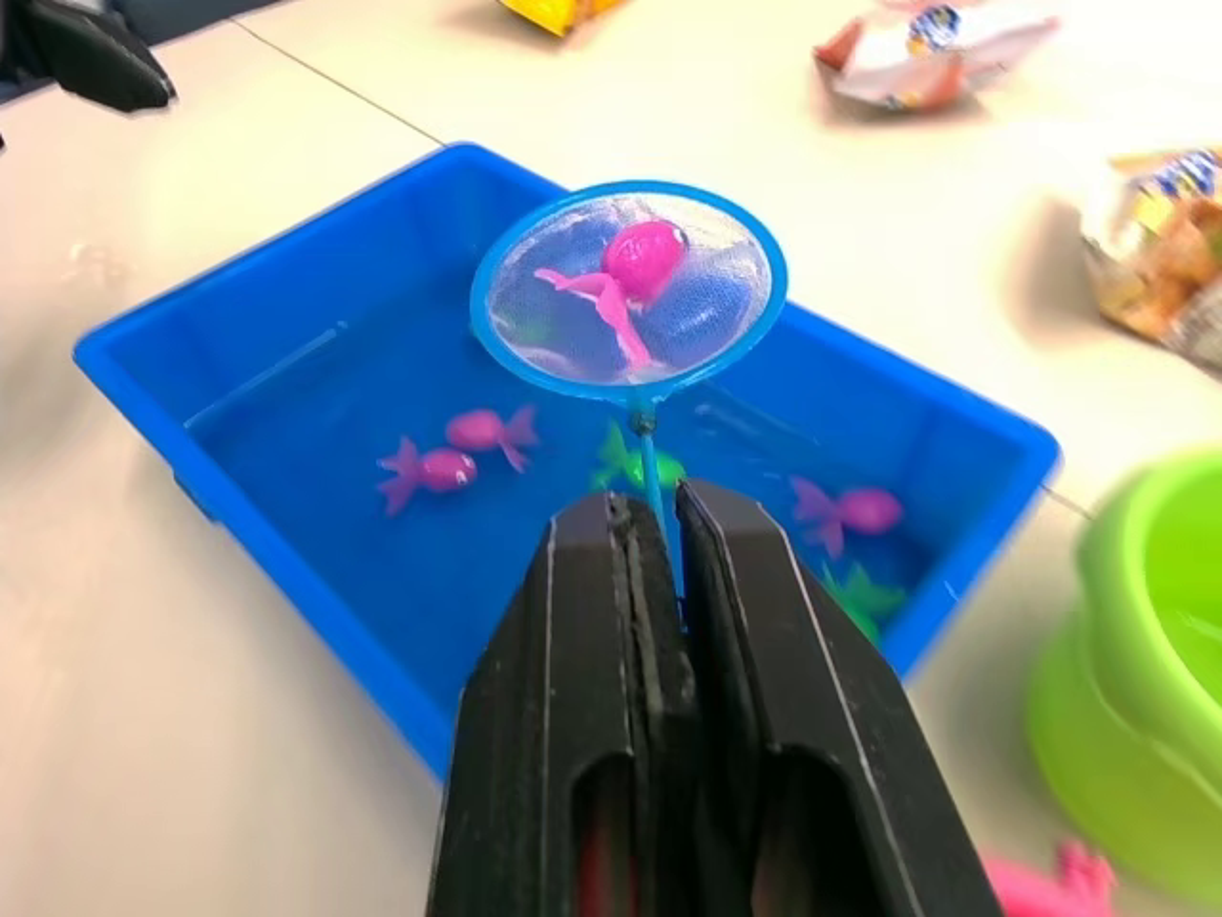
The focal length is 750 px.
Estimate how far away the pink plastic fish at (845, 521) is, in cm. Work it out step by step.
Physical size ≈ 3.3 cm
Endpoints: (795, 514), (890, 528)
Apparent size = √((890 - 795)² + (528 - 514)²) = 96 px
Depth = focal length × physical size / apparent size = 750 × 3.3 / 96 = 25.8 cm
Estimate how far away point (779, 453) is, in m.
0.283
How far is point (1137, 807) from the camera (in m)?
0.177
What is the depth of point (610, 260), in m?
0.179
